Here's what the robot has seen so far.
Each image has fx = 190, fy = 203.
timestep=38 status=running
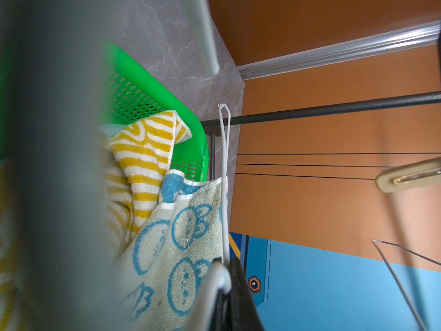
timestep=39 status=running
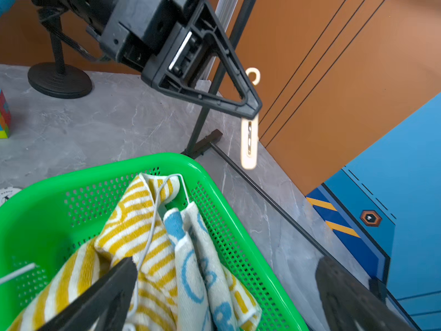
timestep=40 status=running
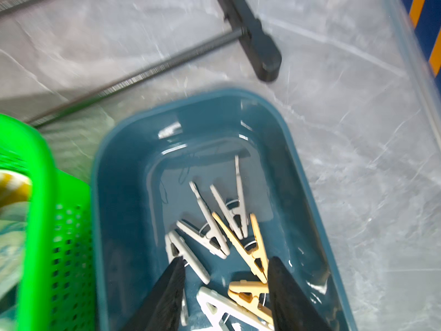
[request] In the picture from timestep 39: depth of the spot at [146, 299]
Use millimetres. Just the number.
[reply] 190
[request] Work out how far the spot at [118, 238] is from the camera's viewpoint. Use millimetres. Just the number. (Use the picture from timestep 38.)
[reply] 180
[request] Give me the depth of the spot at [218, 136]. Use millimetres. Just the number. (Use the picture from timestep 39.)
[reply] 553
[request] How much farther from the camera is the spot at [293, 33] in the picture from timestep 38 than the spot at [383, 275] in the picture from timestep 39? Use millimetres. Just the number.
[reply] 113
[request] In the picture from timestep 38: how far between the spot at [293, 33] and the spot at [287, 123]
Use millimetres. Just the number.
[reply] 275
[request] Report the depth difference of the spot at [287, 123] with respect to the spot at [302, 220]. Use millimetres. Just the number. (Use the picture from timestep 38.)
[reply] 92
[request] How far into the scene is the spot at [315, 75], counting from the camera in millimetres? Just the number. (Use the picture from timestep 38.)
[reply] 670
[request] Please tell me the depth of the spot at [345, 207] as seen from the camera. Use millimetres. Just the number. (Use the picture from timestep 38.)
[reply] 539
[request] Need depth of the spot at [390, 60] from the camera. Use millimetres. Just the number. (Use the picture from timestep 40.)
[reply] 230
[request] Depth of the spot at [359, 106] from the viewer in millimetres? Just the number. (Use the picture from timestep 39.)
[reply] 445
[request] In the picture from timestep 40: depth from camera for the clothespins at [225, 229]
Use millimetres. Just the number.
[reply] 188
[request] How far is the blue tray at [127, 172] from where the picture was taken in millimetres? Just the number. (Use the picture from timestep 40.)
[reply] 186
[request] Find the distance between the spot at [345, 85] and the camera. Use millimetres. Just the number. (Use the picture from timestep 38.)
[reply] 614
